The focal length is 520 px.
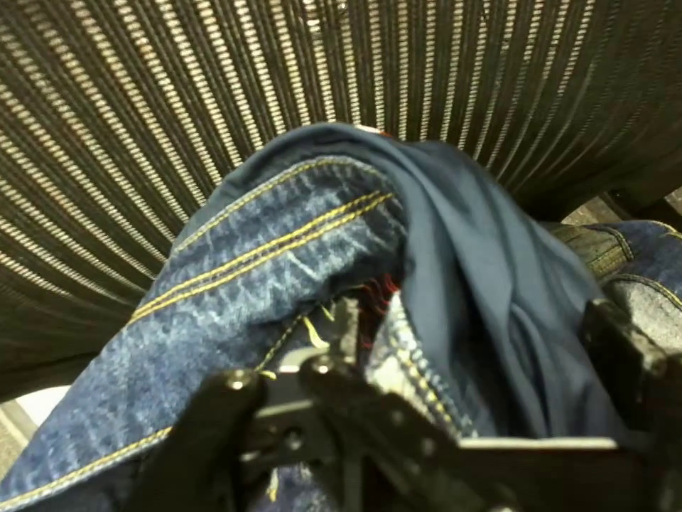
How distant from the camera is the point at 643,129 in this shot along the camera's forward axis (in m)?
0.235

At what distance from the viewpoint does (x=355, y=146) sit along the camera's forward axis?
143mm

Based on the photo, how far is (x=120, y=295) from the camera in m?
0.248

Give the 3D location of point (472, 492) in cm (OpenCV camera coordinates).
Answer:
(1.8, 3.3, 7.2)

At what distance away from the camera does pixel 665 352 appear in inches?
4.78

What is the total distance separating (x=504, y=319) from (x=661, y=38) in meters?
0.151

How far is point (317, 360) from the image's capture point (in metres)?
0.121

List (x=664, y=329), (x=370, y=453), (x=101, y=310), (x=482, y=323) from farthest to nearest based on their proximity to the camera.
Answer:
1. (x=664, y=329)
2. (x=101, y=310)
3. (x=482, y=323)
4. (x=370, y=453)

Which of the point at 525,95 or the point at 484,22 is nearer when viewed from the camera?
the point at 484,22

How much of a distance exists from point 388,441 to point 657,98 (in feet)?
0.677

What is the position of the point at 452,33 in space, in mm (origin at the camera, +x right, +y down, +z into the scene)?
(39, -77, 179)

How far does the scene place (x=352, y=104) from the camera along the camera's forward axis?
7.67 inches

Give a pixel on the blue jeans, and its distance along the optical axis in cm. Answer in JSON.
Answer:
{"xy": [256, 263], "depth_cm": 16.6}

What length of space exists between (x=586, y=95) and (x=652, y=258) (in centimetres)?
16.1

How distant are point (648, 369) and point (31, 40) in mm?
179

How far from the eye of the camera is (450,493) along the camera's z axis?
0.239 feet

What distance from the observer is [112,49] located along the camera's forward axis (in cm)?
15.4

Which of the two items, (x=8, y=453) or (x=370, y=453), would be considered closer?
(x=370, y=453)
